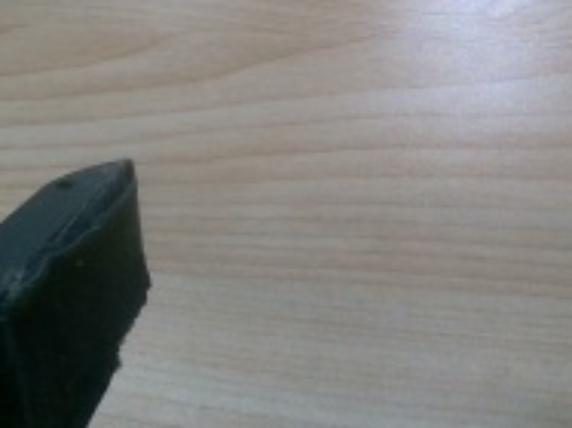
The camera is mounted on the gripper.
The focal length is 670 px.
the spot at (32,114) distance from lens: 0.184 m
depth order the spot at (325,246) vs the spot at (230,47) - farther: the spot at (230,47)
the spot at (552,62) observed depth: 0.176 m
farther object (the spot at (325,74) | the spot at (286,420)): the spot at (325,74)
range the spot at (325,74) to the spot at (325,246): 0.058 m
